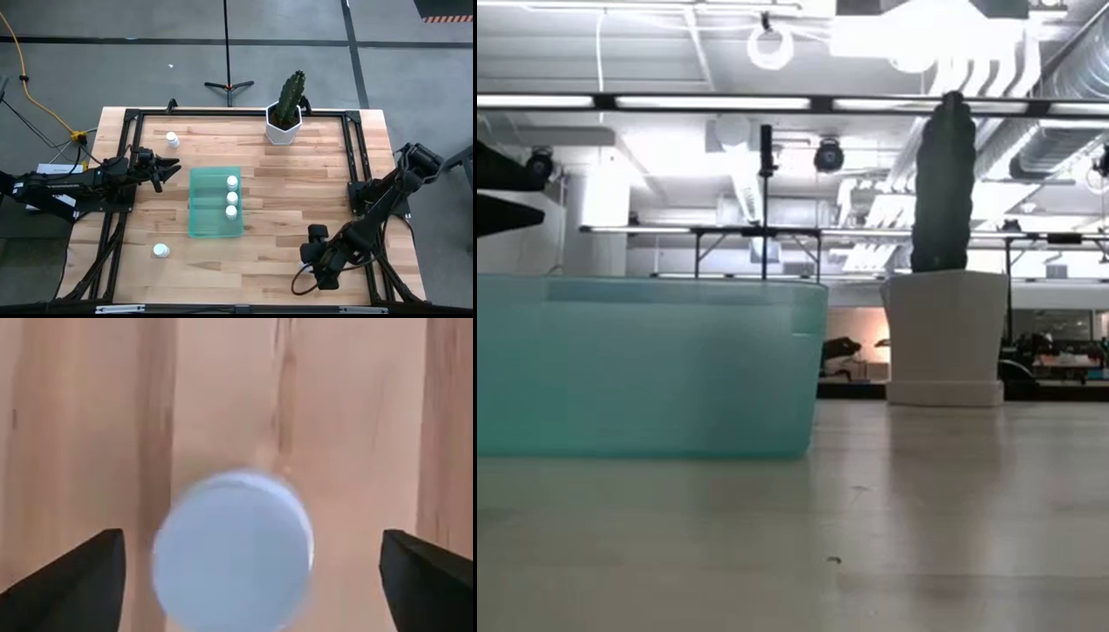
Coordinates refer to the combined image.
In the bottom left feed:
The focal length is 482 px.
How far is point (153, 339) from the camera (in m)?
0.177
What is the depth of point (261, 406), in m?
0.171
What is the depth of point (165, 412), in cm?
17.7
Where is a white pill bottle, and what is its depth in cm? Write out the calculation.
Pixel: (233, 554)
Endpoints: (153, 557), (313, 557)
Span in pixels = 313 - 153 = 160 px
Actual span ~ 3.6 cm
Distance from the camera = focal length * actual span / span in pixels = 482 * 3.6 / 160 = 10.8 cm
